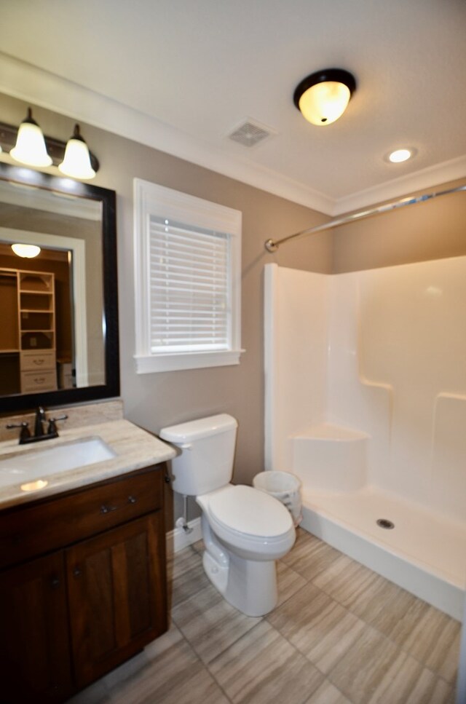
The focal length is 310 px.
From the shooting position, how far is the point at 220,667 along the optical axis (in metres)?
1.25

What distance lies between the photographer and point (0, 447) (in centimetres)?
121

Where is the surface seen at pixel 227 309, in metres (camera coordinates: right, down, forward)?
(-0.04, -0.29, 2.03)

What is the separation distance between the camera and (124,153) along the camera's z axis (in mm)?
1549

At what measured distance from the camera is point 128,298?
1601 millimetres

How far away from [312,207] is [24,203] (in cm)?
202

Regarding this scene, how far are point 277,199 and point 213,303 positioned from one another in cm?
97

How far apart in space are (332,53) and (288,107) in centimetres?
30

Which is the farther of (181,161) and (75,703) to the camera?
(181,161)

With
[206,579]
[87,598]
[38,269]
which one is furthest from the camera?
[206,579]

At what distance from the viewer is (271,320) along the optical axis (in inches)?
86.6

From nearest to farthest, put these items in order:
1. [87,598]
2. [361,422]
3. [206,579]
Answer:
[87,598]
[206,579]
[361,422]

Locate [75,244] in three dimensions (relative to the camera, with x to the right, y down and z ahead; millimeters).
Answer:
(-743, -505, 1438)

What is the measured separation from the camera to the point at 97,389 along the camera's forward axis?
59.6 inches

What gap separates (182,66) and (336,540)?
2.60m

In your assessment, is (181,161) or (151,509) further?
(181,161)

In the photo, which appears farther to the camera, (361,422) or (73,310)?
(361,422)

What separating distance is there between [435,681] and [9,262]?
94.7 inches

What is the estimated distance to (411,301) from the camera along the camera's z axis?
2225mm

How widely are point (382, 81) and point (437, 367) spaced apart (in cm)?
169

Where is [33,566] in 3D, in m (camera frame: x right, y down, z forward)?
(-0.61, 0.66, 0.94)

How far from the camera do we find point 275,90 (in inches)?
53.9

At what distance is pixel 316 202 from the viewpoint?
250 centimetres
